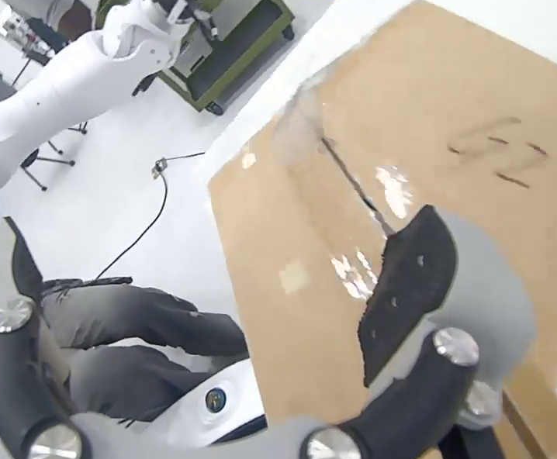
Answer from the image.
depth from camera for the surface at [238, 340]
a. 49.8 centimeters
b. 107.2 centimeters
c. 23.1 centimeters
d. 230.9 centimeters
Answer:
b
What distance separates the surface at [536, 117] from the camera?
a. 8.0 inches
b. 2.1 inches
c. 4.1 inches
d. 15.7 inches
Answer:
a
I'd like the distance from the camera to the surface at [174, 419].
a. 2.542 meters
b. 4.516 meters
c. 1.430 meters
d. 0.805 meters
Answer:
d
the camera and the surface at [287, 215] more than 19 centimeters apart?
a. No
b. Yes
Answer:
b
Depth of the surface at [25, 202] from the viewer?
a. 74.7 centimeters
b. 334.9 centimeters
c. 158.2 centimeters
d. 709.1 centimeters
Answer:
b
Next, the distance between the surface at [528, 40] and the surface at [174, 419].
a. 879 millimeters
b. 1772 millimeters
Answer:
a
